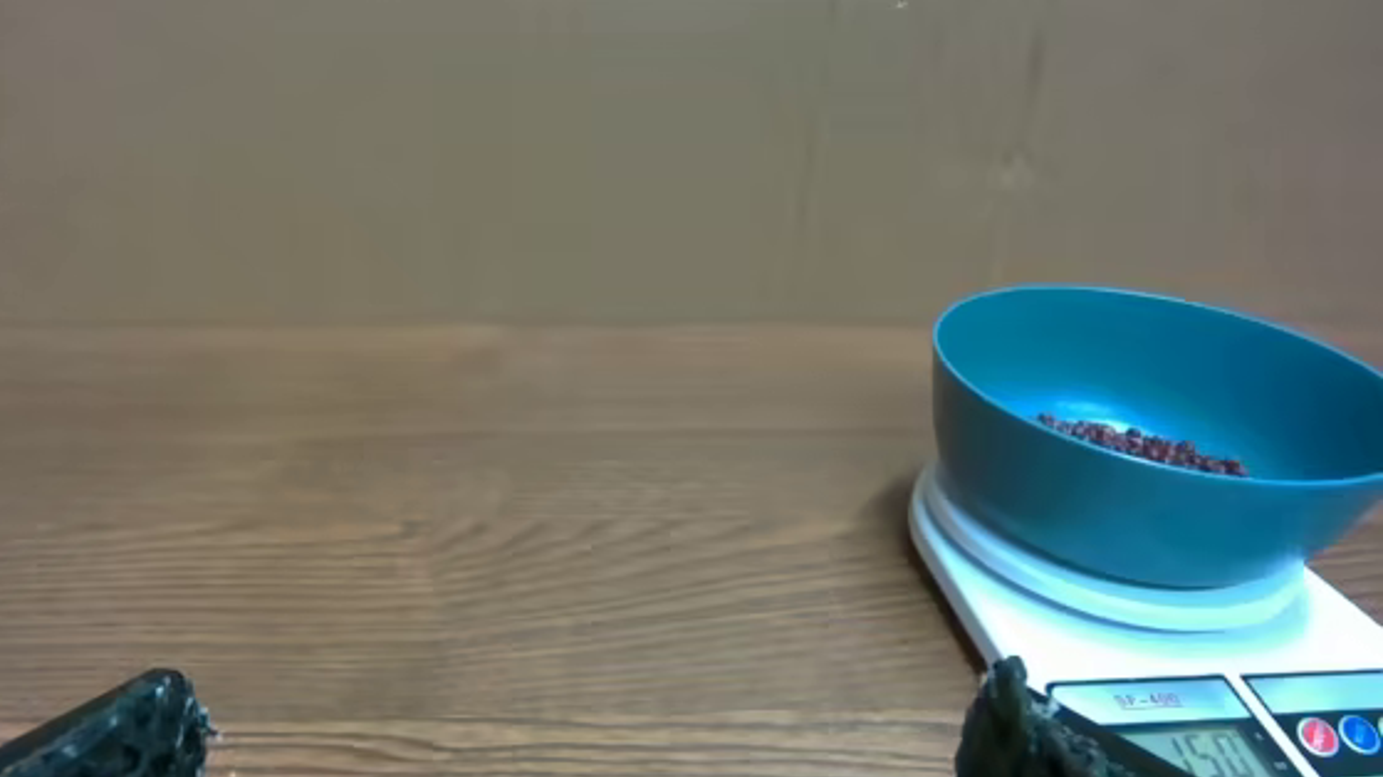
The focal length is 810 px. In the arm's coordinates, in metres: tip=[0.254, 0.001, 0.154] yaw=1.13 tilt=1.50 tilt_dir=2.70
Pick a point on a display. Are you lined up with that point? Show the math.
Display: at (1211, 751)
Where the gripper would land if it went straight down: below the picture
Error right in the picture ≈ 0.207 m
Error up in the picture ≈ 0.112 m
Picture right, in the arm's axes = (cos(yaw), sin(yaw)) = (cos(1.13), sin(1.13)) = (0.427, 0.904)
Picture up, in the arm's axes = (-sin(yaw), cos(yaw)) = (-0.904, 0.427)
Move = error right * picture right + error up * picture up = 0.207 * (0.427, 0.904) + 0.112 * (-0.904, 0.427) = (-0.013, 0.235) m
New position = tip + move = (0.254, 0.001) + (-0.013, 0.235) = (0.241, 0.236) m
Distance to move = sqrt((-0.013)^2 + 0.235^2) = 0.235 m
Lined up (within 0.02 m)? 0.235 >= 0.02, so no
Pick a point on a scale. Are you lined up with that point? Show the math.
Scale: at (1225, 676)
Where the gripper would land if it went straight down: below the picture
Error right in the picture ≈ 0.230 m
Error up in the picture ≈ 0.141 m
Picture right, in the arm's axes = (cos(yaw), sin(yaw)) = (cos(1.13), sin(1.13)) = (0.427, 0.904)
Picture up, in the arm's axes = (-sin(yaw), cos(yaw)) = (-0.904, 0.427)
Move = error right * picture right + error up * picture up = 0.230 * (0.427, 0.904) + 0.141 * (-0.904, 0.427) = (-0.029, 0.268) m
New position = tip + move = (0.254, 0.001) + (-0.029, 0.268) = (0.225, 0.269) m
Distance to move = sqrt((-0.029)^2 + 0.268^2) = 0.270 m
Lined up (within 0.02 m)? 0.270 >= 0.02, so no
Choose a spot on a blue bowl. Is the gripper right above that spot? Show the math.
Blue bowl: at (1181, 369)
Where the gripper would land if it went straight down: below the picture
Error right in the picture ≈ 0.278 m
Error up in the picture ≈ 0.277 m
Picture right, in the arm's axes = (cos(yaw), sin(yaw)) = (cos(1.13), sin(1.13)) = (0.427, 0.904)
Picture up, in the arm's axes = (-sin(yaw), cos(yaw)) = (-0.904, 0.427)
Move = error right * picture right + error up * picture up = 0.278 * (0.427, 0.904) + 0.277 * (-0.904, 0.427) = (-0.132, 0.370) m
New position = tip + move = (0.254, 0.001) + (-0.132, 0.370) = (0.122, 0.371) m
Distance to move = sqrt((-0.132)^2 + 0.370^2) = 0.393 m
Lined up (within 0.02 m)? 0.393 >= 0.02, so no
